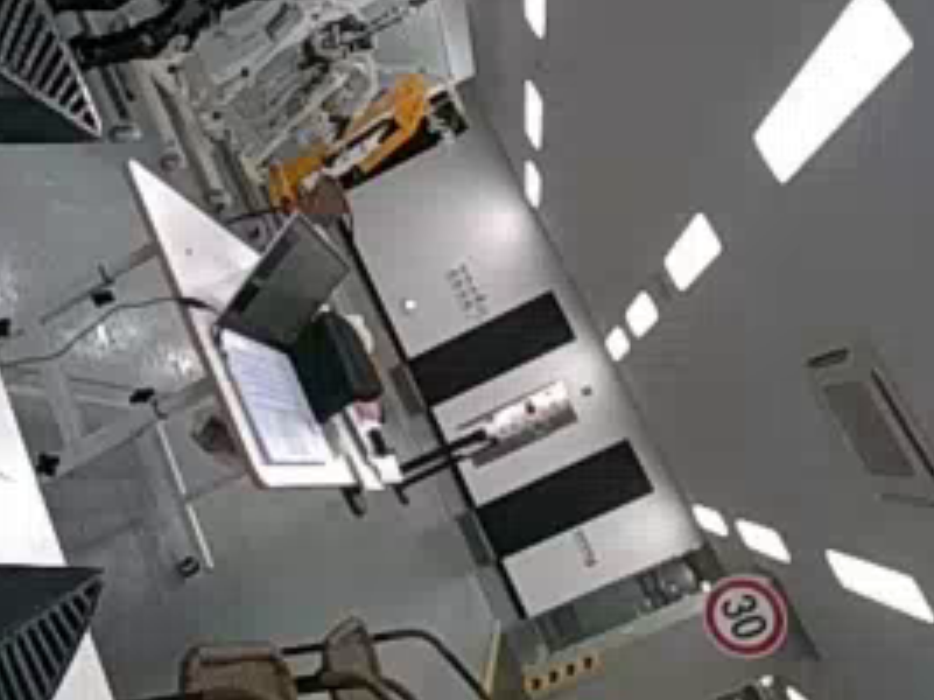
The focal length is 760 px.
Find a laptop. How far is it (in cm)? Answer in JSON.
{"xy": [302, 271], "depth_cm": 137.7}
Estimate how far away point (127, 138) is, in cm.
354.7
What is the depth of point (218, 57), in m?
5.190
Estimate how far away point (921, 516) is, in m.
3.904
